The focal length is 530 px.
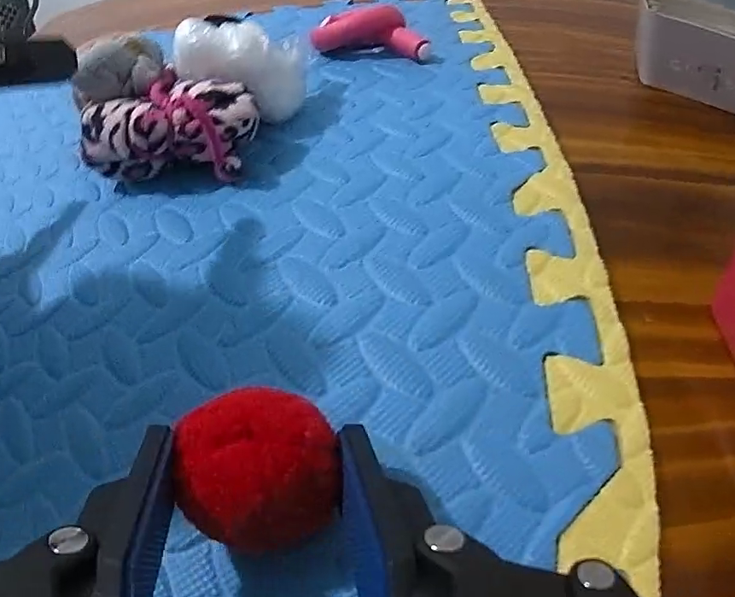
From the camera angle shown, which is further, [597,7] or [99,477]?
[597,7]

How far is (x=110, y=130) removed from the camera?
0.210 meters

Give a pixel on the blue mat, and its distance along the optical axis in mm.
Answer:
[348, 278], 187 mm

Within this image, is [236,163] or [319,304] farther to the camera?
[236,163]

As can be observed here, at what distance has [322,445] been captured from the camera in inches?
4.48

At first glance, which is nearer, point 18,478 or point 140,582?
point 140,582

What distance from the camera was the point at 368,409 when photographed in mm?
151

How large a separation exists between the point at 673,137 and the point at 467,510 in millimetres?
279

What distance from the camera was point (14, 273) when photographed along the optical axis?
8.06 inches

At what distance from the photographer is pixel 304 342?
0.553 feet

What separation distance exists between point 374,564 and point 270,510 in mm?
33

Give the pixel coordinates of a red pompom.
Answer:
[254, 468]

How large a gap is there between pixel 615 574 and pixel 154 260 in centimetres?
19.3

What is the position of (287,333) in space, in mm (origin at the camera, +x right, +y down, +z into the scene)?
(-26, 12, 171)

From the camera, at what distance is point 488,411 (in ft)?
0.487

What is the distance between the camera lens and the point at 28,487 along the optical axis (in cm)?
13.3

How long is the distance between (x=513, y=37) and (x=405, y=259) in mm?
306

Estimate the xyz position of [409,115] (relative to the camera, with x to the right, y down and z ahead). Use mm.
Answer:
(24, -94, 262)

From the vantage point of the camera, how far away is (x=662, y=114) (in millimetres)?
303
